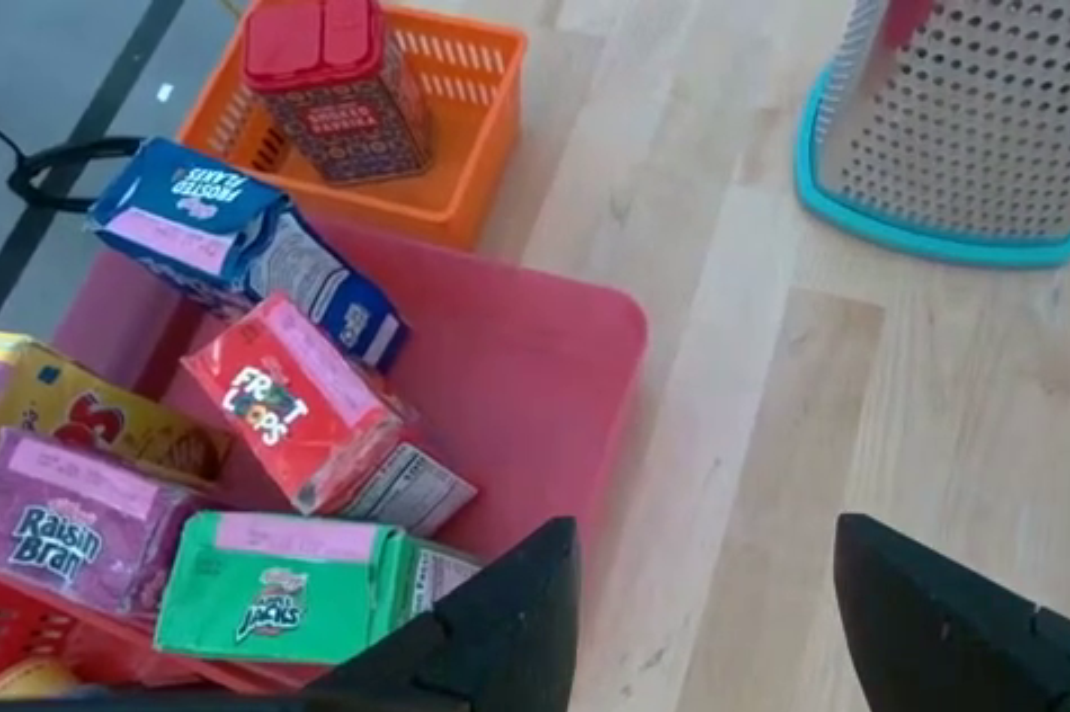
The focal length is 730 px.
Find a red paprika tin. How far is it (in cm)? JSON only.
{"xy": [332, 82], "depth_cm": 33.0}
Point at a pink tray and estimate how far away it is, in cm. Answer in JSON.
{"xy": [519, 368], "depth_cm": 36.2}
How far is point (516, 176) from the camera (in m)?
0.400
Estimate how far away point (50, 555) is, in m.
0.232
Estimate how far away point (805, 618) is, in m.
0.324
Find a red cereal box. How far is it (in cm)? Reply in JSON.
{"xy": [332, 431], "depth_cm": 23.3}
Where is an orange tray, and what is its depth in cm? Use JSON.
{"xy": [462, 52], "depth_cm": 37.5}
